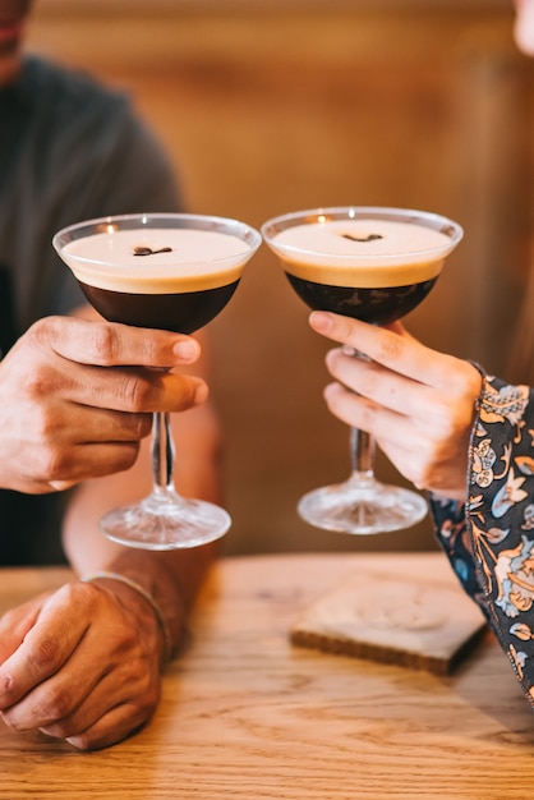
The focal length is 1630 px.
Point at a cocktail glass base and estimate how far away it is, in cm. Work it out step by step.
Pixel: (166, 523)
Endpoints: (100, 525), (230, 520)
Span in pixels = sqrt((230 - 100)**2 + (525 - 520)**2) = 130 px
Real span ~ 6.6 cm
Depth = focal length * real span / span in pixels = 1630 * 6.6 / 130 = 82.8 cm
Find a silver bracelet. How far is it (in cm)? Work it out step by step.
Pixel: (146, 597)
Endpoints: (105, 571), (171, 652)
Span in pixels = sqrt((171 - 105)**2 + (652 - 571)**2) = 104 px
Real span ~ 5.3 cm
Depth = focal length * real span / span in pixels = 1630 * 5.3 / 104 = 83.1 cm
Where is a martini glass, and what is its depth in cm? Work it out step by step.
Pixel: (171, 300)
Endpoints: (156, 214), (166, 548)
Span in pixels = sqrt((166 - 156)**2 + (548 - 214)**2) = 334 px
Real span ~ 15.9 cm
Depth = focal length * real span / span in pixels = 1630 * 15.9 / 334 = 77.6 cm
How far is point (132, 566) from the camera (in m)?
0.871
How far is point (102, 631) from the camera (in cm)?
77.5
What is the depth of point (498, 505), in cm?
75.9
